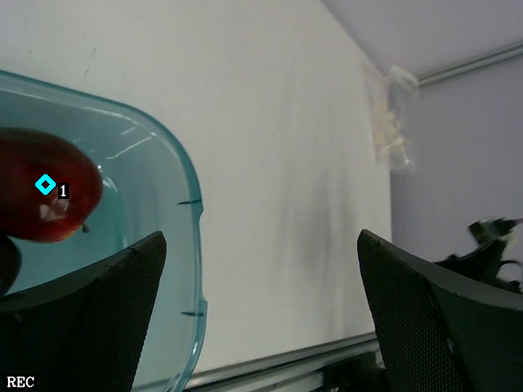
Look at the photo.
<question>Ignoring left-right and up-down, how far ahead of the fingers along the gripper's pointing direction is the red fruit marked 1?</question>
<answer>57 mm</answer>
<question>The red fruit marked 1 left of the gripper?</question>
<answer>Yes</answer>
